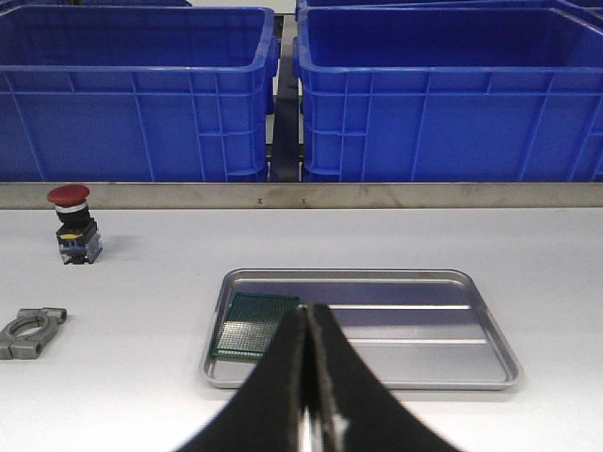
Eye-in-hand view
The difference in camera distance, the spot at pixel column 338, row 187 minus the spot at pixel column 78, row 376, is 9 inches.
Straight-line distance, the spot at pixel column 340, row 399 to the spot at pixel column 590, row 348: 15 inches.
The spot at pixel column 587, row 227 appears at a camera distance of 22 inches.
